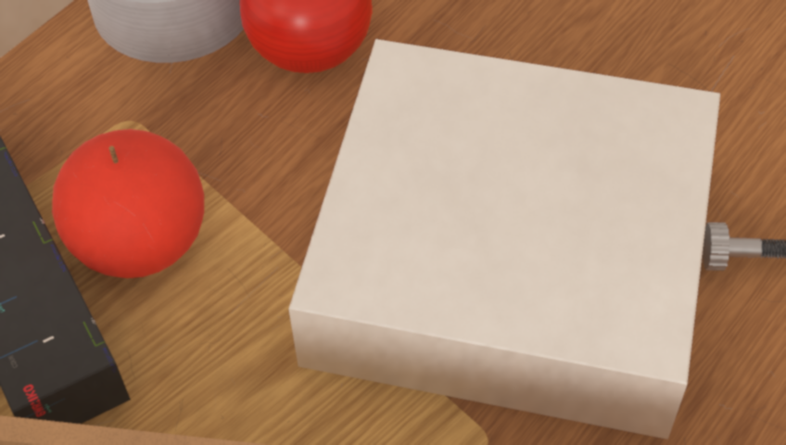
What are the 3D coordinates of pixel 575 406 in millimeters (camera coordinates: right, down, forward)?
(83, 84, 597)

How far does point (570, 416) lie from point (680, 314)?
0.073 m

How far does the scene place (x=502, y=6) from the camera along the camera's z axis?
0.765 m

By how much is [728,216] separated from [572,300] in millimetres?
137

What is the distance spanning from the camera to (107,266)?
0.625m

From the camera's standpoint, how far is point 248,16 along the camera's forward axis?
701 millimetres

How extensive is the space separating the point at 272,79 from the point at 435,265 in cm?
19.3

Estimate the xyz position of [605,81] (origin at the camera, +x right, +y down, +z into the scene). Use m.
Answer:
(0.107, -0.071, 0.657)

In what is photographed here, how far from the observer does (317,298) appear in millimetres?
586

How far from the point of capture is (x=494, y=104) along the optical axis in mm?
650

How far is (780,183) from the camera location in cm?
68.7

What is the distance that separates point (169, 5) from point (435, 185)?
0.637 ft

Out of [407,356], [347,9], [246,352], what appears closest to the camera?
[407,356]

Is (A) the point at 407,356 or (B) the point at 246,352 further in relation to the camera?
(B) the point at 246,352

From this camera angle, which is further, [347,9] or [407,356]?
[347,9]

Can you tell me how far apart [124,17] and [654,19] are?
0.302 m

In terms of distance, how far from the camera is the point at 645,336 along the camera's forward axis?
572 mm

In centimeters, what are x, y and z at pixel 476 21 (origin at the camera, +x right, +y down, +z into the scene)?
(4.9, -11.7, 75.8)

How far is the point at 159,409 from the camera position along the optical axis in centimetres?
61.7

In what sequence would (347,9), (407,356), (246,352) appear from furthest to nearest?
1. (347,9)
2. (246,352)
3. (407,356)

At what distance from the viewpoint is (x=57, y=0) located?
45.40 inches
